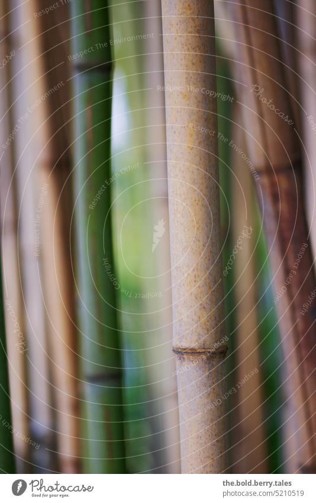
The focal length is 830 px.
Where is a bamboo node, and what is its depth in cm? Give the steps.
Location: (202, 351)
Opposite edges: (173, 351), (227, 350)
Apparent size = sqrt((227 - 173)^2 + (351 - 350)^2) = 54 px
Real size ≈ 4.5 cm
Depth = focal length * real size / apparent size = 830 * 4.5 / 54 = 69.2 cm
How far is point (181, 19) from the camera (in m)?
0.667
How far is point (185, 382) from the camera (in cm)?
69.8
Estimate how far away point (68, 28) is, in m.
0.739
